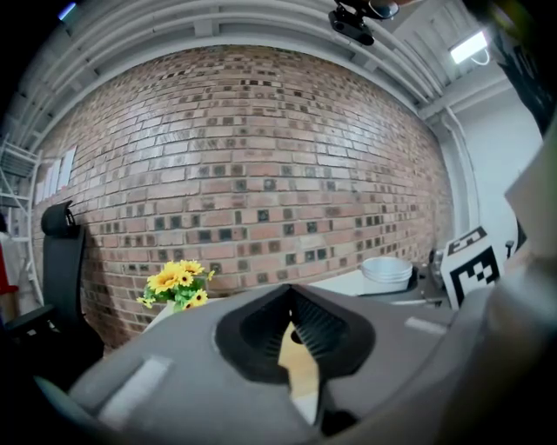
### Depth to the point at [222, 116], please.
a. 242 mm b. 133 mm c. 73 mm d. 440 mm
d

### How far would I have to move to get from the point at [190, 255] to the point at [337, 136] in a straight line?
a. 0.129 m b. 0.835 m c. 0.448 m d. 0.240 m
b

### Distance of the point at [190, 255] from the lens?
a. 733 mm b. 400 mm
b

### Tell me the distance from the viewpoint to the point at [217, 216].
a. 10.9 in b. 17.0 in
b

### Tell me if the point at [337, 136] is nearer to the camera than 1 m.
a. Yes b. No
a

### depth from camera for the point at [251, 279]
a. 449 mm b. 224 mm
a

